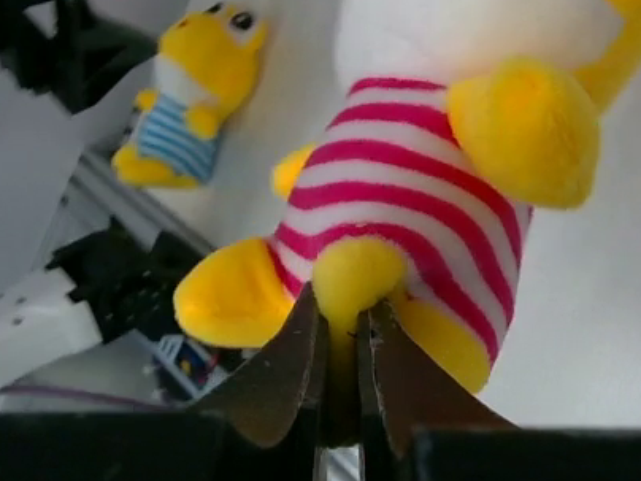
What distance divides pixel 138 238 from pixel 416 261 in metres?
0.62

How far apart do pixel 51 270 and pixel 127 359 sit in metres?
0.20

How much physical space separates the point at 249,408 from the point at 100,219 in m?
0.73

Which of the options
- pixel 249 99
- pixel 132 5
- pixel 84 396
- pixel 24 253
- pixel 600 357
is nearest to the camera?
pixel 600 357

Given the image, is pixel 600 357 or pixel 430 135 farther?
pixel 600 357

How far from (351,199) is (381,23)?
0.05m

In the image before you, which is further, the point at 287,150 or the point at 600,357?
the point at 287,150

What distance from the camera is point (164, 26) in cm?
79.6

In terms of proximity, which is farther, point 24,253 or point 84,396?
point 24,253

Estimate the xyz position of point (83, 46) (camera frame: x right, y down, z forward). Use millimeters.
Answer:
(-145, -119, 385)

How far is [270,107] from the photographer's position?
0.61 meters

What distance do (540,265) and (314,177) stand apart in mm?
322

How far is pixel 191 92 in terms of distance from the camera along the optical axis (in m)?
0.58

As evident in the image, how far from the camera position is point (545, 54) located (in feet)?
0.47

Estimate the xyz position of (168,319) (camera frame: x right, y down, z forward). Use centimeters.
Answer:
(-13.1, 6.8, 55.5)

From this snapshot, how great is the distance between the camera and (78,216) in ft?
2.60

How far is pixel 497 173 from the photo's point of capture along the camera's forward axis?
0.14 meters

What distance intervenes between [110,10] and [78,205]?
242 mm

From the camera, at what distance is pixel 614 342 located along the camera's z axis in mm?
396

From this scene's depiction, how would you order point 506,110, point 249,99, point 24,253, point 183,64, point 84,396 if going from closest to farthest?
point 506,110 < point 183,64 < point 249,99 < point 84,396 < point 24,253

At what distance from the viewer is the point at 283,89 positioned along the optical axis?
0.60 meters

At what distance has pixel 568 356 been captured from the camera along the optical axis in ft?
1.36

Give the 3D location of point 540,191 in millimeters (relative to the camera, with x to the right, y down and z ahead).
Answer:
(51, -11, 140)
